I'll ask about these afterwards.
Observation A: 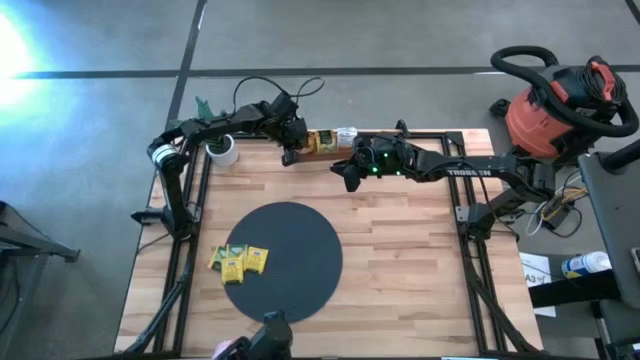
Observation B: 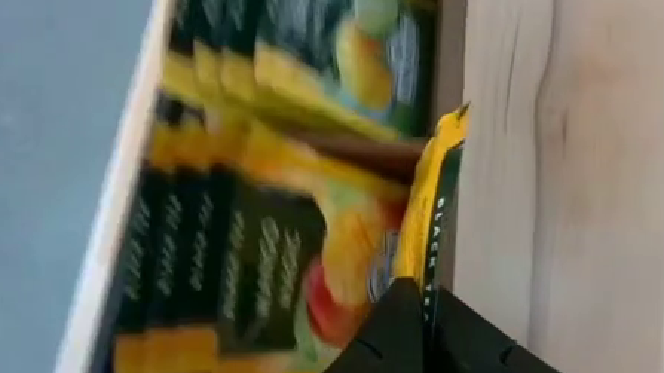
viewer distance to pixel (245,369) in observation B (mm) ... 115
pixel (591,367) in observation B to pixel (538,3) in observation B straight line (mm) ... 152
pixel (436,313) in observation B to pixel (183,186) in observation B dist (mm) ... 74
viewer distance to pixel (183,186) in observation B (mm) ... 127
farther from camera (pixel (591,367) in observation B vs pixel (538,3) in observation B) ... pixel (538,3) in observation B
